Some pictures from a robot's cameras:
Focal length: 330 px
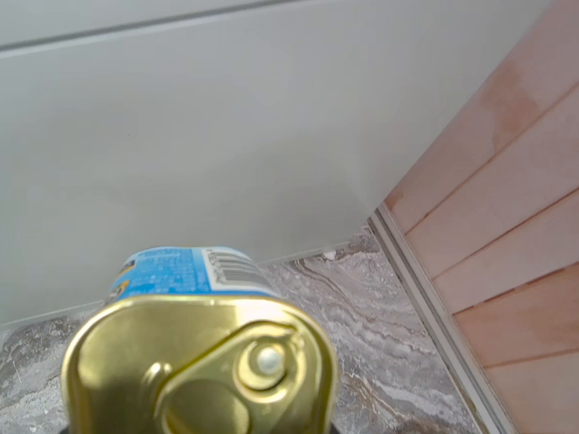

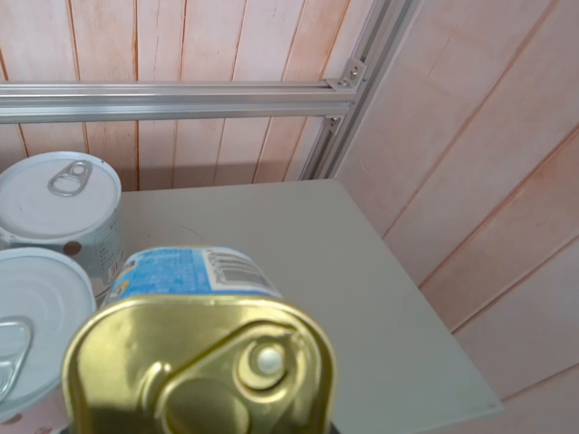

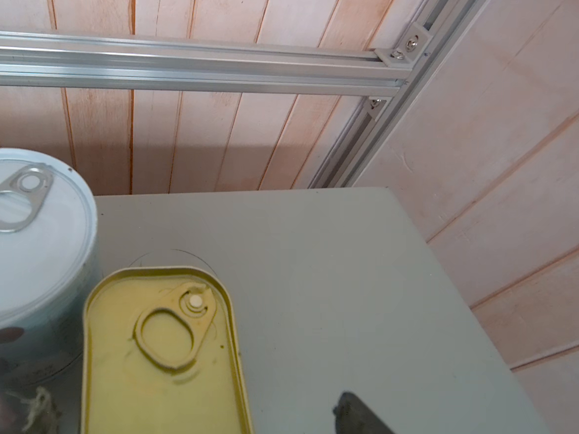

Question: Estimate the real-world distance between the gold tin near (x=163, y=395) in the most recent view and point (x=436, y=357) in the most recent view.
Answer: 16.4 cm

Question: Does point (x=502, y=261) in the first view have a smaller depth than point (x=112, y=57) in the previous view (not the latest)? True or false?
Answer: False

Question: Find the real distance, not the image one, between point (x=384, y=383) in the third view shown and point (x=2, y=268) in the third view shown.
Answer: 18.4 cm

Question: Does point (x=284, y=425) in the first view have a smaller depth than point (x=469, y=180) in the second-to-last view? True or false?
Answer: True

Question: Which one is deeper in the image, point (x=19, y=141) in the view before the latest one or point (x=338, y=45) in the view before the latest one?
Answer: Point (x=338, y=45) in the view before the latest one

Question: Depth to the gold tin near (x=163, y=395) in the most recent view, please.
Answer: 10.1 cm

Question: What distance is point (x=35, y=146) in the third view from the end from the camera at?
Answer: 14.8 cm

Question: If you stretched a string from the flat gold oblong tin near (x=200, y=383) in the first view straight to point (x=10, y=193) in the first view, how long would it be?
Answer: 19.0 cm

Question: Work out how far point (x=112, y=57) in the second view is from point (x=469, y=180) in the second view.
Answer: 39.4 cm

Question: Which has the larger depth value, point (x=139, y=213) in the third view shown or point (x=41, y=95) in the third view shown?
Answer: Point (x=41, y=95) in the third view shown

